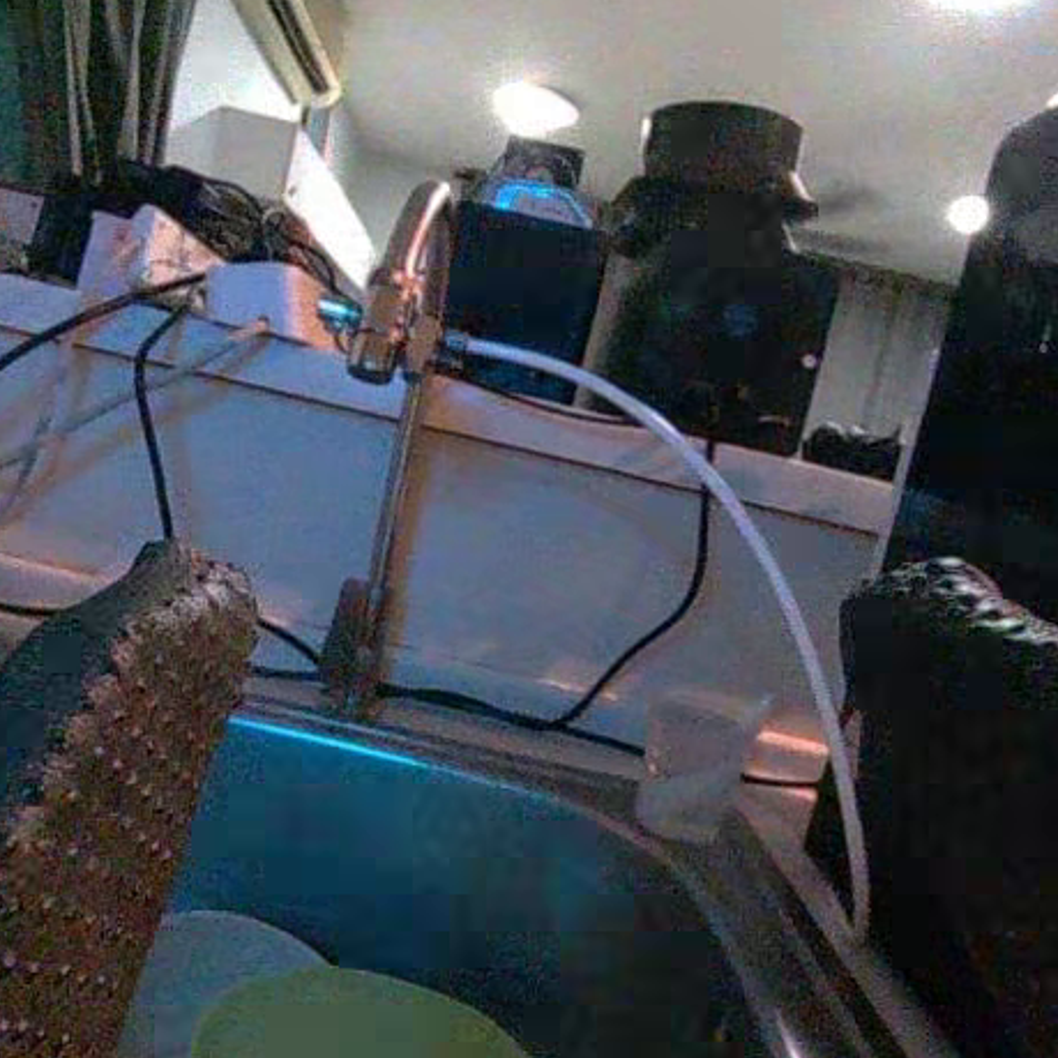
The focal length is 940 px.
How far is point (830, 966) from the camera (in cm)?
43.8
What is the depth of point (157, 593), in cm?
8.4
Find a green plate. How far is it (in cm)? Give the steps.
Pixel: (330, 1022)
Edge pixels: (201, 1023), (494, 1023)
Span in pixels = 494 − 201 = 293 px
Real span ≈ 16.3 cm
Depth = focal length × real span / span in pixels = 940 × 16.3 / 293 = 52.3 cm
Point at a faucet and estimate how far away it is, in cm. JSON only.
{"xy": [397, 330], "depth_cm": 41.4}
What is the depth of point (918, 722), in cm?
8.9
